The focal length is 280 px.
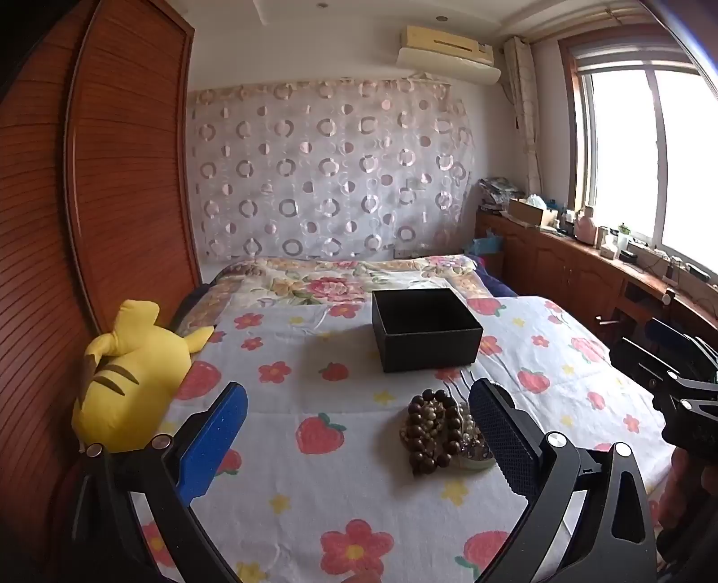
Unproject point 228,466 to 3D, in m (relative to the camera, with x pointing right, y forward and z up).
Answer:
(-0.123, 0.208, -0.153)

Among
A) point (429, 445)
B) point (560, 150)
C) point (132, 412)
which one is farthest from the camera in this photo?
point (560, 150)

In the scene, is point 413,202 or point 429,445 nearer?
point 429,445

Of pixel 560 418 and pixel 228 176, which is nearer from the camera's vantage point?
pixel 560 418

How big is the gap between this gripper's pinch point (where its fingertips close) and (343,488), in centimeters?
14.1

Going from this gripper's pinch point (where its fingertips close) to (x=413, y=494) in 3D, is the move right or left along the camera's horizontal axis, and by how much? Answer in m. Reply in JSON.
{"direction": "right", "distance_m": 0.047}

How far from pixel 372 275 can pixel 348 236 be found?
0.912m

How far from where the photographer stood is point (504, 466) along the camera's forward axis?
6.9 centimetres

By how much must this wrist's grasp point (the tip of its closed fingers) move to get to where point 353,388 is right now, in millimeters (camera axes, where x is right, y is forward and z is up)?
(-5, 184, -63)

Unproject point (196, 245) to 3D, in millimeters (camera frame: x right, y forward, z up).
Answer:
(-1361, 2000, 502)

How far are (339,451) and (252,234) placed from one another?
6.955ft

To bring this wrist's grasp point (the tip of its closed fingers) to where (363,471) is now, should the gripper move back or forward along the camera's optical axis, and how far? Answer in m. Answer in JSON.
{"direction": "forward", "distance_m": 0.084}

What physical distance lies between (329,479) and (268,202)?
2108 millimetres

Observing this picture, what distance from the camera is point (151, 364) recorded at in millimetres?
484

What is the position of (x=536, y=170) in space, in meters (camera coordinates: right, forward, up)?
(1.437, 1.701, 1.095)

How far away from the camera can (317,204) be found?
2.027 m

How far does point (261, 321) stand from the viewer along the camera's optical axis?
1.483 ft

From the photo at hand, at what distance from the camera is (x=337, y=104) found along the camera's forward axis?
1686 mm

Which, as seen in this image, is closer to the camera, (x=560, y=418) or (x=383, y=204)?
(x=560, y=418)

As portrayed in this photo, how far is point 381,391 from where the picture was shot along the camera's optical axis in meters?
0.310

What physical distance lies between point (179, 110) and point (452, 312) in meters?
1.368

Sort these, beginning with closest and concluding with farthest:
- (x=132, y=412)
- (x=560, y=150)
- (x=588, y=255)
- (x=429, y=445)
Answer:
(x=429, y=445)
(x=132, y=412)
(x=588, y=255)
(x=560, y=150)

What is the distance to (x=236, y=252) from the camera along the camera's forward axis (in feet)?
6.855

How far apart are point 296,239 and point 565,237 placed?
6.503 feet

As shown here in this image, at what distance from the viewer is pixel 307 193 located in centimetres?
197.6

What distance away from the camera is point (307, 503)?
18.3 centimetres

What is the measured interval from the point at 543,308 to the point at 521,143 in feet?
6.836
